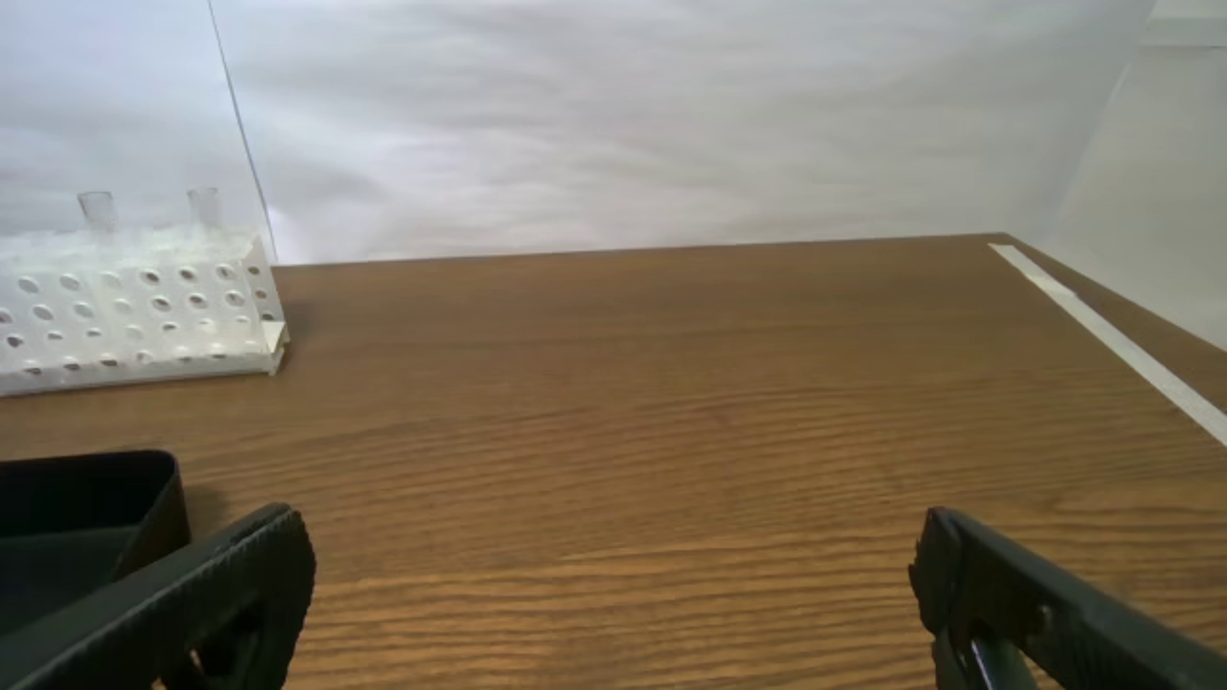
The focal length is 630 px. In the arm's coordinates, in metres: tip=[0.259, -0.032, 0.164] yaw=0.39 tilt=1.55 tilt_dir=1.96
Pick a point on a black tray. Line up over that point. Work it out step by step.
Black tray: at (91, 506)
Spot straight below the gripper: below the image
Error right in the image ≈ -0.266 m
Error up in the image ≈ 0.161 m
Image right, in the arm's axes = (cos(yaw), sin(yaw)) = (cos(0.39), sin(0.39)) = (0.925, 0.380)
Image up, in the arm's axes = (-sin(yaw), cos(yaw)) = (-0.380, 0.925)
Move = error right × image right + error up × image up = -0.266 × (0.925, 0.380) + 0.161 × (-0.380, 0.925) = (-0.307, 0.048) m
New position = tip + move = (0.259, -0.032) + (-0.307, 0.048) = (-0.048, 0.016) m
Length of the move = √((-0.307)² + 0.048²) = 0.311 m
Lined up to begin with (within 0.02 m)? 0.311 ≥ 0.02, so no
